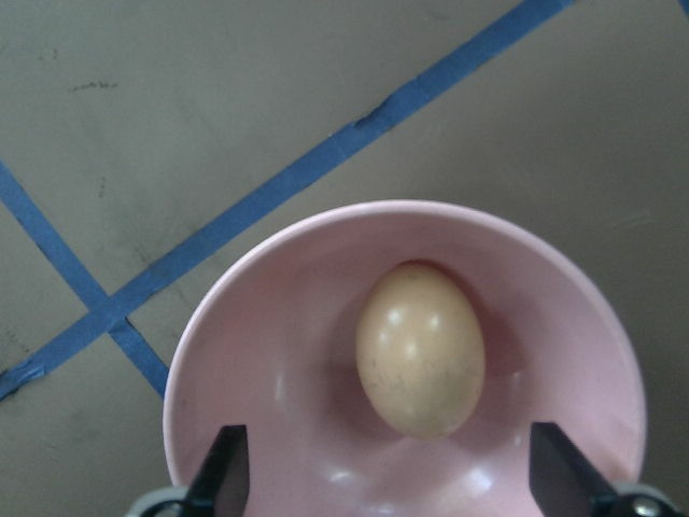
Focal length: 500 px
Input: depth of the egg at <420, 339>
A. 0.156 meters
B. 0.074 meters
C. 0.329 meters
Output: A
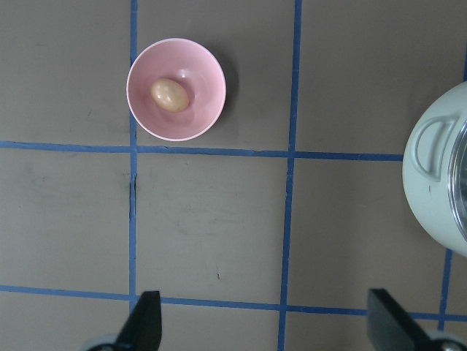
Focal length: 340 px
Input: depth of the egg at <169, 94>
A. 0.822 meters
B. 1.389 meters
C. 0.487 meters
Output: C
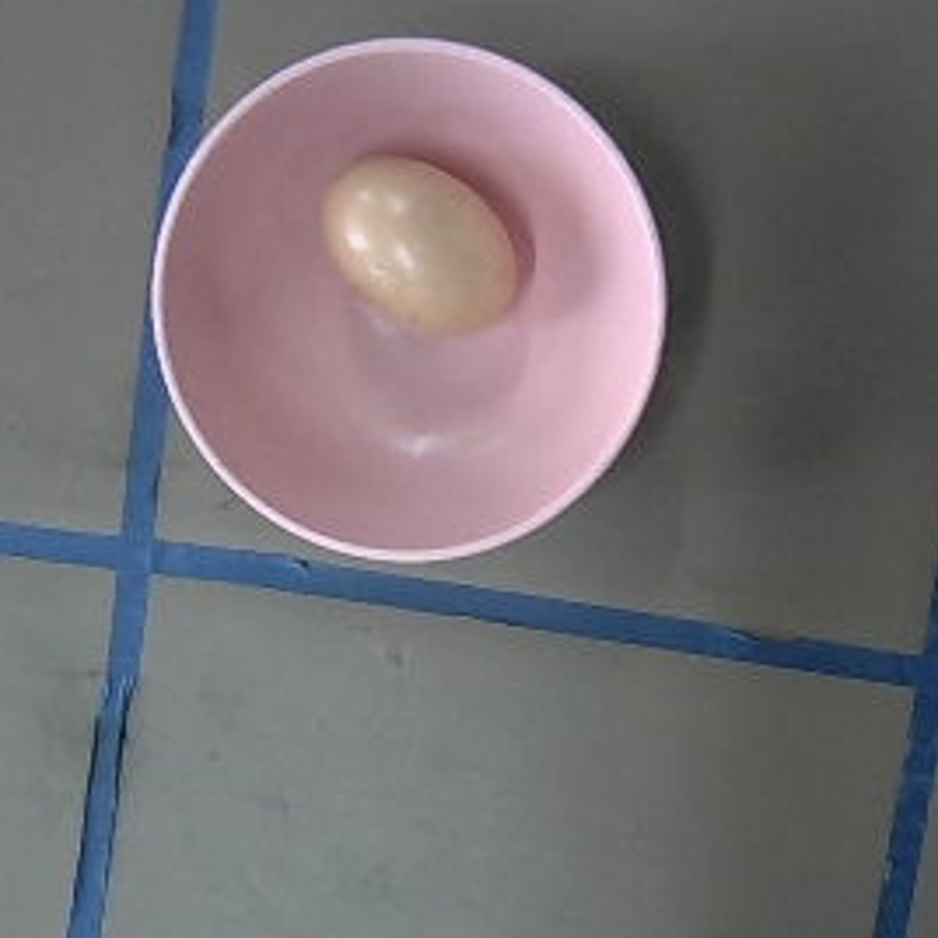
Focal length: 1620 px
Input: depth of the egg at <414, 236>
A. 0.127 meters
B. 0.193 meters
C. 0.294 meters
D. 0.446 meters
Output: D
